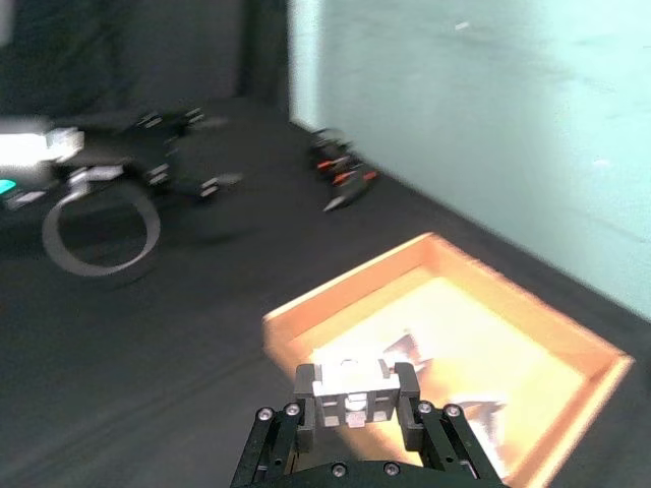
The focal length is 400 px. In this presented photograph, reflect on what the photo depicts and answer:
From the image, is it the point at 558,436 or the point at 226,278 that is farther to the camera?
the point at 226,278

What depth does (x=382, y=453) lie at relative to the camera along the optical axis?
0.808ft

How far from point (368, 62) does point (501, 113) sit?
353 millimetres

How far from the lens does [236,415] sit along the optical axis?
0.929 feet

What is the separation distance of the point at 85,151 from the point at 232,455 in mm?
260

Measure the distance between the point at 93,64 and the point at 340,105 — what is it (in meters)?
0.57

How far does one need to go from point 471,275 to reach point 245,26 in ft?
2.39

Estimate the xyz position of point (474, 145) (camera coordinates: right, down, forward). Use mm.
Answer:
(294, -195, 783)

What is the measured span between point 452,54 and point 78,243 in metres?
0.71

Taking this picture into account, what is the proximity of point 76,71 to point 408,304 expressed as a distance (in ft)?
2.35

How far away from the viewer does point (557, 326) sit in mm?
342

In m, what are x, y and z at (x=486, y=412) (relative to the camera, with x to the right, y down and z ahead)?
(0.111, 0.115, 0.272)

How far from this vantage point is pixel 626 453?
289 millimetres

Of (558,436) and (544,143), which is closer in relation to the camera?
(558,436)

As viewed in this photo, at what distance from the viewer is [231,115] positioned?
2.405 feet

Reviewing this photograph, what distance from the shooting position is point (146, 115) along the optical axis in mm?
370

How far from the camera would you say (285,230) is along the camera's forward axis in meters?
0.47

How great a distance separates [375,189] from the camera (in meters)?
0.56

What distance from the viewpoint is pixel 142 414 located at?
27.8 centimetres

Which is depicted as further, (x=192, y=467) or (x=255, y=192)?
(x=255, y=192)

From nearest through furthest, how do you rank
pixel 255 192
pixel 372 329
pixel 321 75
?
pixel 372 329 < pixel 255 192 < pixel 321 75

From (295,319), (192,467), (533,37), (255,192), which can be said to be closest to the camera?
(192,467)

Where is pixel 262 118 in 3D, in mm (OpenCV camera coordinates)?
(-113, -232, 733)
